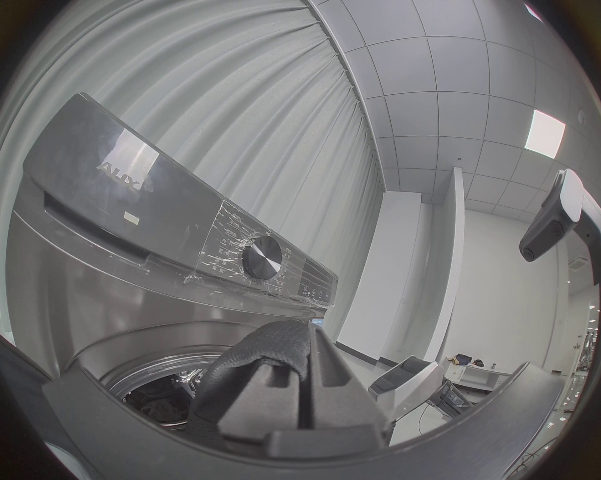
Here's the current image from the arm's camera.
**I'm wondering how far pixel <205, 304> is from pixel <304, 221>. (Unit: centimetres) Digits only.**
100.1

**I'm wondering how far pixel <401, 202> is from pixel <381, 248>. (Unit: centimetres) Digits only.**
100.1

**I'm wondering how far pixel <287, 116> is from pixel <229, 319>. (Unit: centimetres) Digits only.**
109.6

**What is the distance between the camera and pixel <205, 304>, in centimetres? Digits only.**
17.0

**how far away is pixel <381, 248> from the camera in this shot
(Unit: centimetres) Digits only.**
255.0

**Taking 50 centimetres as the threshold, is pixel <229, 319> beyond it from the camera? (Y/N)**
N

